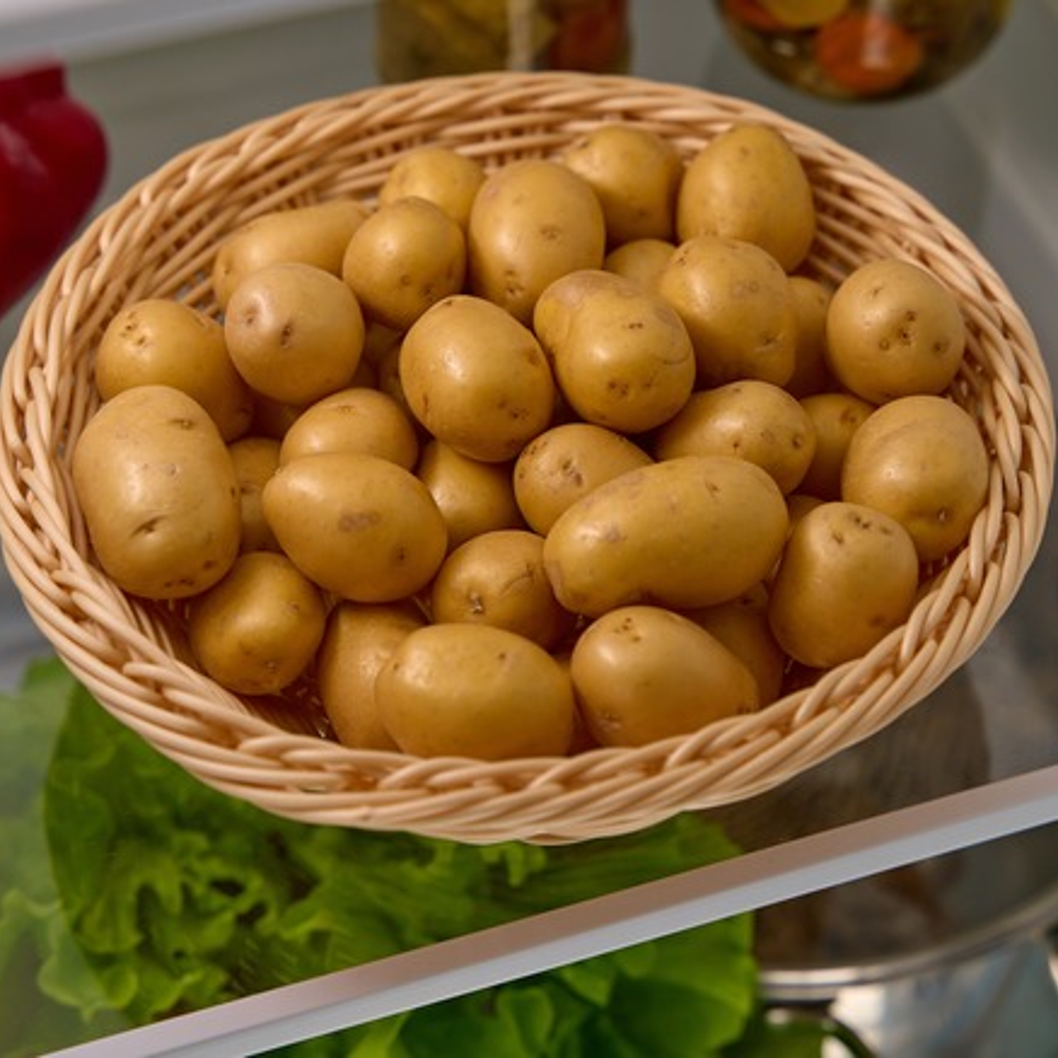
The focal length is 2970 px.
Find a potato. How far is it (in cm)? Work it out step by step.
Location: (667, 537)
Endpoints: (547, 568), (786, 506)
Size in the image = sqrt((786 - 547)**2 + (568 - 506)**2) = 247 px
Physical size ~ 6.2 cm
Distance = focal length * physical size / size in the image = 2970 * 6.2 / 247 = 74.6 cm
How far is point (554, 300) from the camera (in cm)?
79.3
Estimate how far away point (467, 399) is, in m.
0.770
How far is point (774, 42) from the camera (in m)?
0.950
